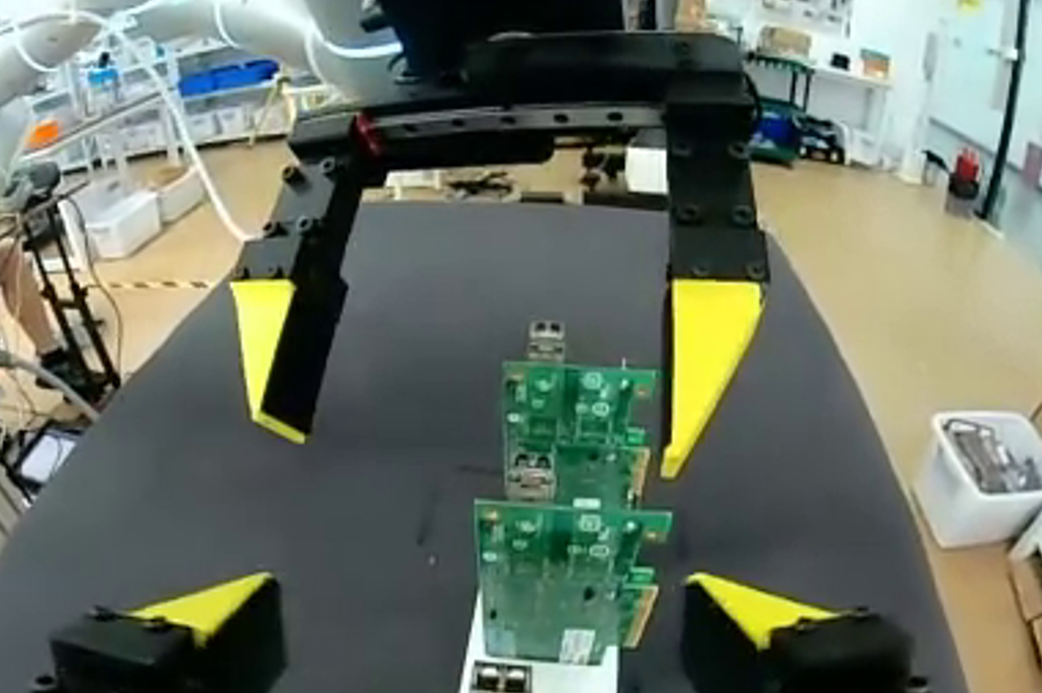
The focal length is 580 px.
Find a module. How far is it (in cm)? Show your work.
Position in the image: (568, 593)
Edge pixels: (481, 579), (657, 590)
Span in pixels = √((657 − 481)² + (590 − 579)²) = 176 px
Actual span ≈ 6.7 cm
Depth = focal length × actual span ÷ span in pixels = 580 × 6.7 ÷ 176 = 22.1 cm
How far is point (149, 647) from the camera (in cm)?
6.2
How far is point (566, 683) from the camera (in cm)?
26.7
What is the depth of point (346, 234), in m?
0.155
